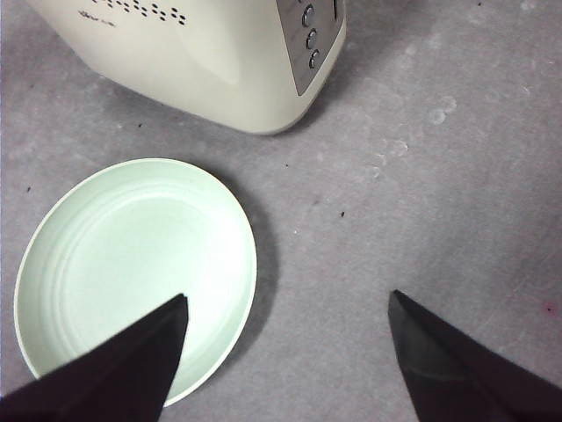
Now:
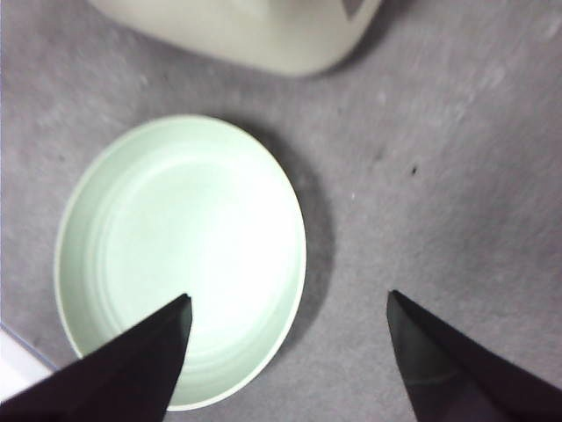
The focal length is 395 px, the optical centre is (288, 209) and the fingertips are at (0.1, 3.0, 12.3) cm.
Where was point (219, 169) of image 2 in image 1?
[183, 204]
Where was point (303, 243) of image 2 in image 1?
[254, 266]
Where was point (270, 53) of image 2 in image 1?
[238, 113]
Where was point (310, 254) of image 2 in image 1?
[258, 278]
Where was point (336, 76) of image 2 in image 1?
[285, 138]
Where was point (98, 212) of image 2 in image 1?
[64, 237]
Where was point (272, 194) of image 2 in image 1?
[230, 226]
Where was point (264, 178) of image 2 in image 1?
[224, 213]
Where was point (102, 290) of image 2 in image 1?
[58, 311]
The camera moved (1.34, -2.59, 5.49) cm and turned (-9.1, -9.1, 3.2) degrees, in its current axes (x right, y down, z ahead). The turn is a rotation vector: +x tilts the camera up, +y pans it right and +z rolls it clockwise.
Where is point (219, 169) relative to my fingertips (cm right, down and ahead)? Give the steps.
Same point in image 1: (183, 204)
Lens distortion: small
Corrected for the turn = (183, 204) rotated by (9.1, 9.1, -3.2) degrees = (245, 146)
Shift in x = 245 - 219 = 26 px
Pixels from centre = 245 - 288 = -43 px
Depth = (focal length * move right - pixels from centre * move ahead) / shift = (395 * 1.34 - (-43) * 5.49) / 26 = (529.3 - (-236.07)) / 26 = 765.37 / 26 = 29.4 cm
Right of the camera = (x - centre x) * depth / focal length = (219 - 288) * 29.4 / 395 = -5.1 cm
Down from the camera = (y - centre y) * depth / focal length = (169 - 209) * 29.4 / 395 = -3.0 cm
From the fingertips = (right, down, depth) - fingertips = (-5.1, -3.0, 29.4) - (0.1, 3.0, 12.3) = (-5.2, -6.0, 17.1) cm
Is that point where the fingertips would close? no
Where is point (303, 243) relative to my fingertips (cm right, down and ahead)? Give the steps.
Same point in image 1: (254, 266)
Lens distortion: small
Corrected for the turn = (254, 266) rotated by (9.1, 9.1, -3.2) degrees = (318, 203)
Shift in y = 203 - 243 = -40 px
Pixels from centre = 203 - 209 = -6 px
Depth = (focal length * move down - pixels from centre * move ahead) / shift = (395 * (-2.59) - (-6) * 5.49) / (-40) = (-1023.05 - (-32.94)) / (-40) = -990.11 / (-40) = 24.8 cm
Right of the camera = (x - centre x) * depth / focal length = (303 - 288) * 24.8 / 395 = 0.9 cm
Down from the camera = (y - centre y) * depth / focal length = (243 - 209) * 24.8 / 395 = 2.1 cm
From the fingertips = (right, down, depth) - fingertips = (0.9, 2.1, 24.8) - (0.1, 3.0, 12.3) = (0.8, -0.9, 12.5) cm
Is that point where the fingertips would close? no
